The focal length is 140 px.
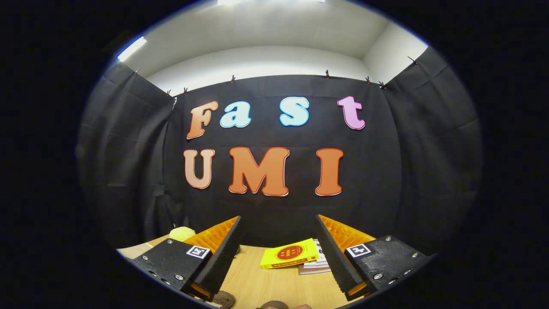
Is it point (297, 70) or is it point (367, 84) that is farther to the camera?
point (297, 70)

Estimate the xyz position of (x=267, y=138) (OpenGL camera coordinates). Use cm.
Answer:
(-6.9, 14.7, -82.1)

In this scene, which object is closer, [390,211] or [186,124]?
[390,211]

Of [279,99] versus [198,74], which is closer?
[279,99]

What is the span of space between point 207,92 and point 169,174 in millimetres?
851

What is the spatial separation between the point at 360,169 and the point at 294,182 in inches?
16.22

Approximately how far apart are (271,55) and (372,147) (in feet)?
4.424

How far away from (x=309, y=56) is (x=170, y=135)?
1.578 metres

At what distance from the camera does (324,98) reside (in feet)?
2.695

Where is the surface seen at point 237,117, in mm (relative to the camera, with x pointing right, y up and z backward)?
(-275, 324, -864)

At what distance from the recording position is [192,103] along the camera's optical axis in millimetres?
948

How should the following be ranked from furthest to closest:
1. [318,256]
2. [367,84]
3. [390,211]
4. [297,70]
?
[297,70]
[367,84]
[390,211]
[318,256]

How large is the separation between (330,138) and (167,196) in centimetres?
134.9

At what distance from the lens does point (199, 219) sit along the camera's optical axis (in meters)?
0.838

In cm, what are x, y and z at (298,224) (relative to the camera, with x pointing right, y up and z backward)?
(11.3, -42.5, -72.5)

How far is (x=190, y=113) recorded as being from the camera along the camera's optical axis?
93.5 centimetres

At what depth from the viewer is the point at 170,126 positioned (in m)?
0.954

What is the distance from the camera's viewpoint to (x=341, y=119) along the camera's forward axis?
31.13 inches

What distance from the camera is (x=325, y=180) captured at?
752 millimetres

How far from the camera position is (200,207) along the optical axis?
33.12 inches

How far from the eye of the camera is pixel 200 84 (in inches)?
41.17

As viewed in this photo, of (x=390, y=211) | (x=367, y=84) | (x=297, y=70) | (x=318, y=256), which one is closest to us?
(x=318, y=256)

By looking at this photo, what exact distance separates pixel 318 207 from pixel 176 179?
1.066 m
